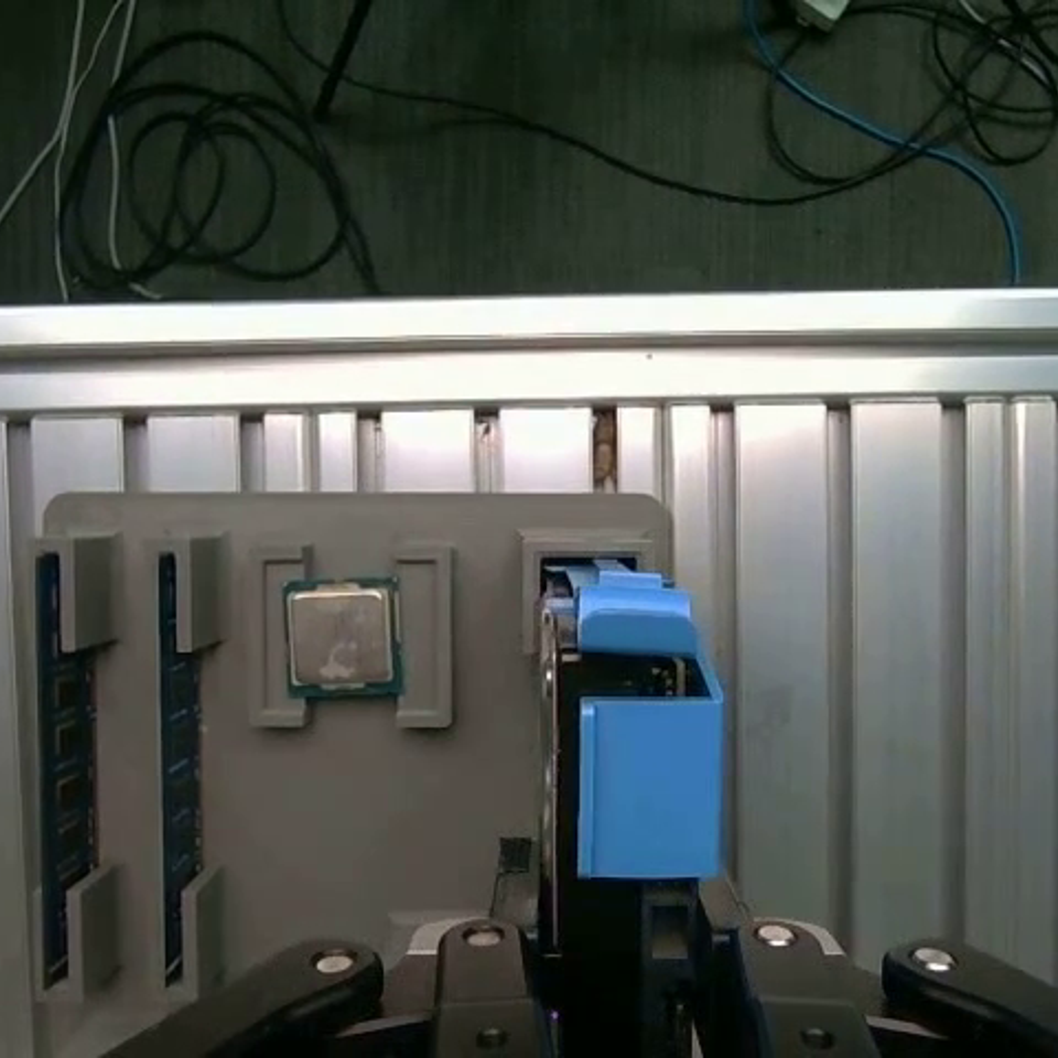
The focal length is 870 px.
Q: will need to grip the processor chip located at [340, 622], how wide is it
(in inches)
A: 1.3 inches.
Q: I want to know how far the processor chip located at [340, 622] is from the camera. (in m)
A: 0.278 metres.
